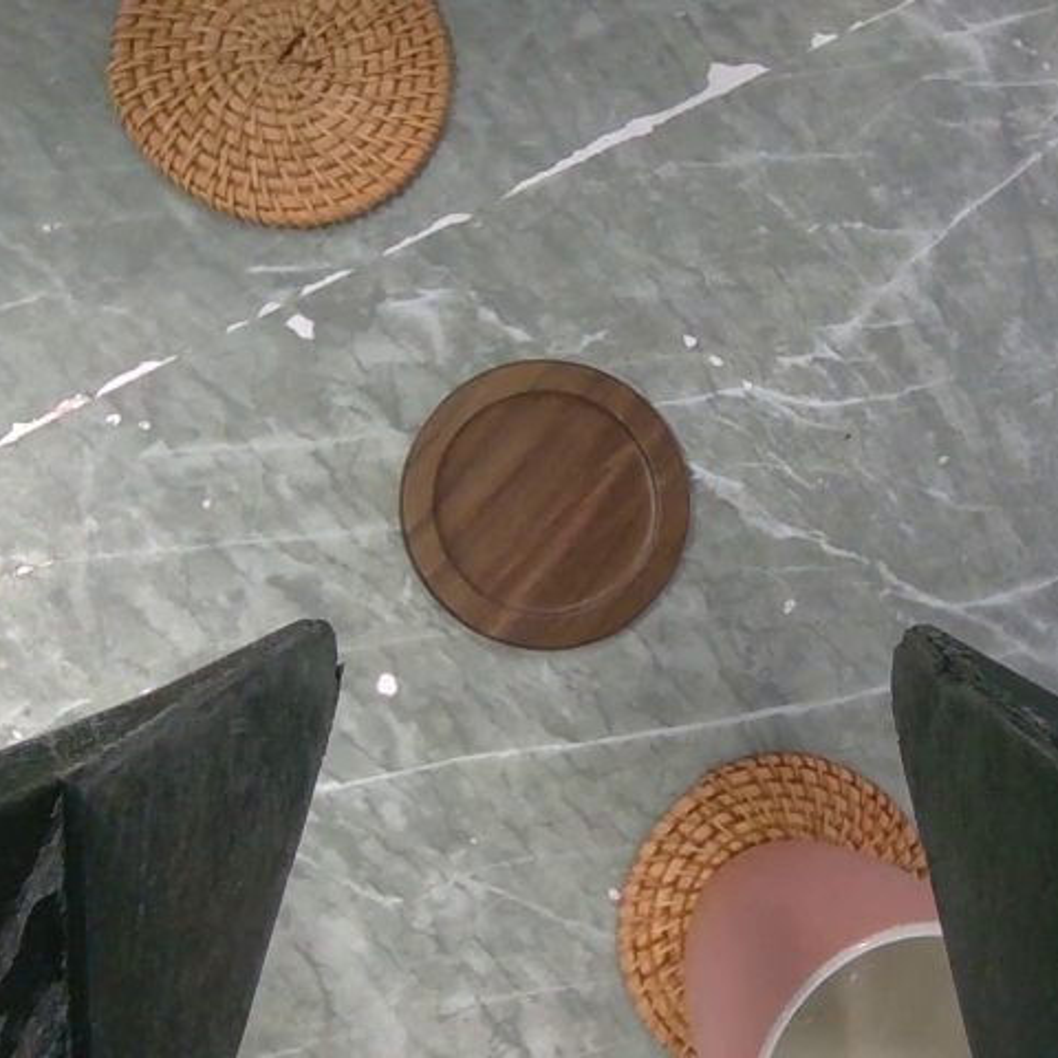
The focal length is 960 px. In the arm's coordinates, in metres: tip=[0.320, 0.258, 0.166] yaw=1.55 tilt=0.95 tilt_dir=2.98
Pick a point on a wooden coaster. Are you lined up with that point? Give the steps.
Wooden coaster: at (545, 490)
Where the gripper would land if it went straight down: (542, 618)
Error right in the image ~ 0.000 m
Error up in the image ~ 0.039 m
Image right, in the arm's axes = (cos(yaw), sin(yaw)) = (cos(1.55), sin(1.55)) = (0.021, 1.000)
Image up, in the arm's axes = (-sin(yaw), cos(yaw)) = (-1.000, 0.021)
Move = error right * image right + error up * image up = 0.000 * (0.021, 1.000) + 0.039 * (-1.000, 0.021) = (-0.039, 0.001) m
New position = tip + move = (0.320, 0.258) + (-0.039, 0.001) = (0.281, 0.259) m
Length of the move = sqrt((-0.039)**2 + 0.001**2) = 0.039 m
Lined up (within 0.02 m)? 0.039 >= 0.02, so no
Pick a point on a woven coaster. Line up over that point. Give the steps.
Woven coaster: at (278, 93)
Where the gripper would land if it went straight down: (542, 618)
Error right in the image ~ -0.081 m
Error up in the image ~ 0.158 m
Image right, in the arm's axes = (cos(yaw), sin(yaw)) = (cos(1.55), sin(1.55)) = (0.021, 1.000)
Image up, in the arm's axes = (-sin(yaw), cos(yaw)) = (-1.000, 0.021)
Move = error right * image right + error up * image up = -0.081 * (0.021, 1.000) + 0.158 * (-1.000, 0.021) = (-0.160, -0.078) m
New position = tip + move = (0.320, 0.258) + (-0.160, -0.078) = (0.160, 0.180) m
Length of the move = sqrt((-0.160)**2 + (-0.078)**2) = 0.178 m
Already lined up (within 0.02 m)? 0.178 >= 0.02, so no
